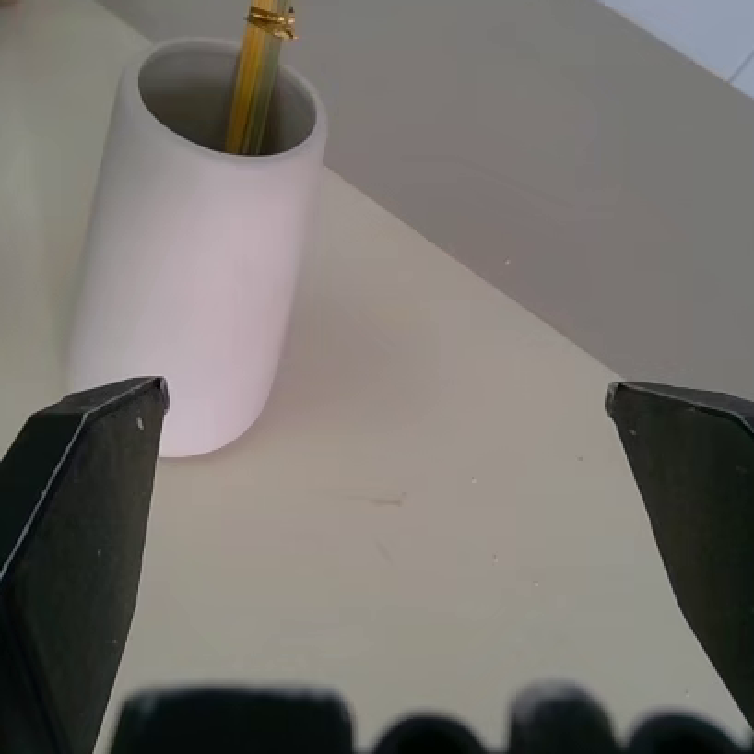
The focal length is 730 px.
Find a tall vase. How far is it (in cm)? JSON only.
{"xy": [201, 257], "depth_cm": 21.0}
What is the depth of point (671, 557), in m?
0.089
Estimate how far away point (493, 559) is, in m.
0.305
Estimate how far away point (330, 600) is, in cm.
27.3
